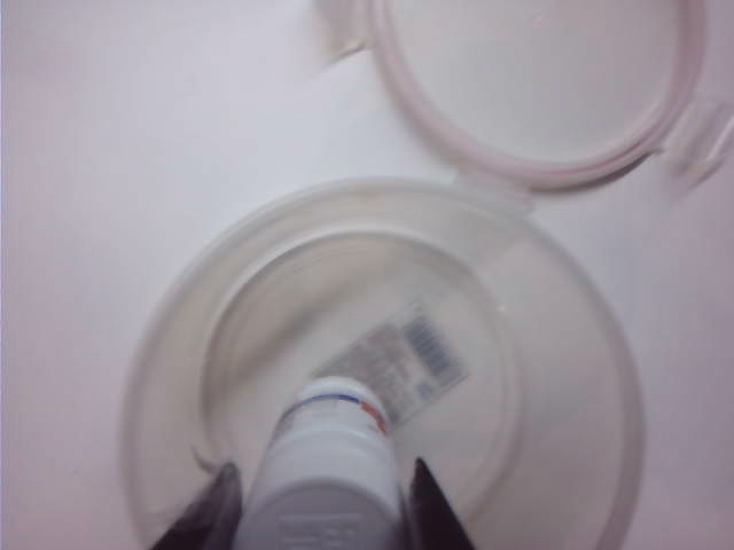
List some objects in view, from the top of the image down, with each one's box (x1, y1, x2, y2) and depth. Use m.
- clear plastic container: [314, 0, 734, 189], 0.233 m
- clear plastic container: [123, 179, 642, 550], 0.230 m

